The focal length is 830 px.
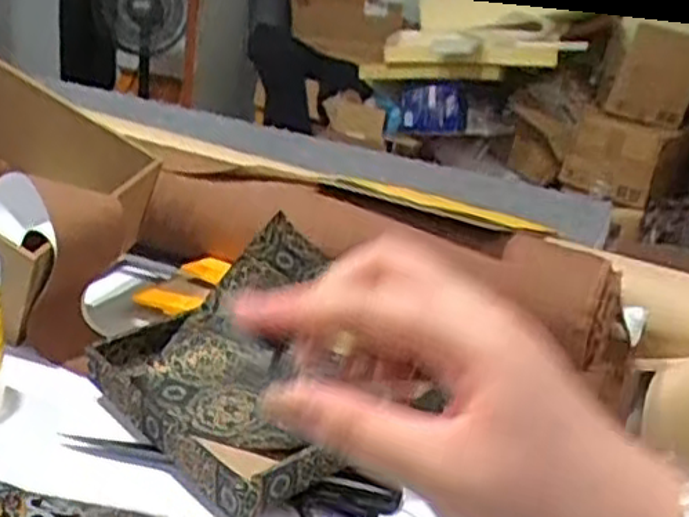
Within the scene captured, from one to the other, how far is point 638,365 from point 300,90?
1981mm

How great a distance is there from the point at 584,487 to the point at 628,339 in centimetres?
54.1

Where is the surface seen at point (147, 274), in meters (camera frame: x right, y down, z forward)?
(-0.218, 0.018, 0.913)

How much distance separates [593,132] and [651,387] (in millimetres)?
1466

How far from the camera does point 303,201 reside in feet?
2.920

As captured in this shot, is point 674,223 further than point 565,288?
Yes

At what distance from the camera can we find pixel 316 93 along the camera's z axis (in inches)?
102.51

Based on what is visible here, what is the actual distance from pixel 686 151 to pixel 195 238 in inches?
63.60

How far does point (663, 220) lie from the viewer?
225.4 cm

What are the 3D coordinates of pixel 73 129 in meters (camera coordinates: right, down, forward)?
(-0.272, -0.130, 0.829)

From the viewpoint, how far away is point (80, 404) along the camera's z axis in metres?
0.665

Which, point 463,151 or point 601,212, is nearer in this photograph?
point 601,212

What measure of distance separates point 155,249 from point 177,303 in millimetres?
163

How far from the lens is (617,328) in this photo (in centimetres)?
81.0

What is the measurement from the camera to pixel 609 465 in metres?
0.290

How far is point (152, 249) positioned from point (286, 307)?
674 millimetres

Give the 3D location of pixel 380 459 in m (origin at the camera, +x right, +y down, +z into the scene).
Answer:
(0.012, 0.069, 0.287)

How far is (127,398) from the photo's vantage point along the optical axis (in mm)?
614

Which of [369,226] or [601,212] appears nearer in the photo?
[369,226]

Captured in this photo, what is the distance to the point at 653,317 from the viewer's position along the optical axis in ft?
2.677

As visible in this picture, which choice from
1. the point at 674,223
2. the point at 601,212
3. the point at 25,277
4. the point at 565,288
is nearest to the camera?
the point at 25,277

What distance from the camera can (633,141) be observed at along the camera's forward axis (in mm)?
2290

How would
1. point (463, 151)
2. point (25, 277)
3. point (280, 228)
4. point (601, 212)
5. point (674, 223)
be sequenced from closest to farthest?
point (25, 277) < point (280, 228) < point (601, 212) < point (674, 223) < point (463, 151)
